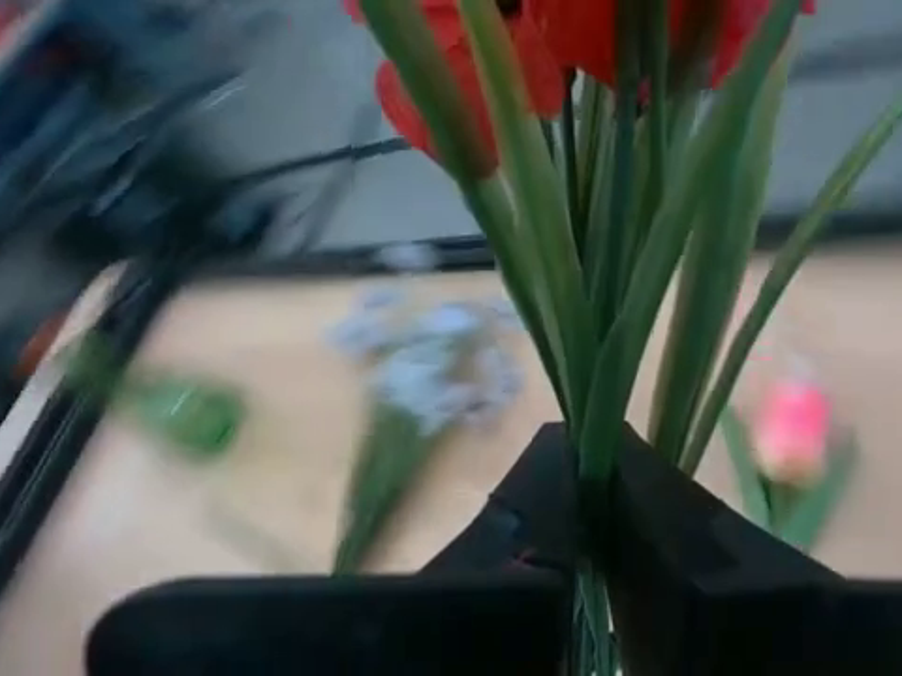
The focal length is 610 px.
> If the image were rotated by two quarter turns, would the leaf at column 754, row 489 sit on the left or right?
left
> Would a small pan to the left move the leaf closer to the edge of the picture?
yes
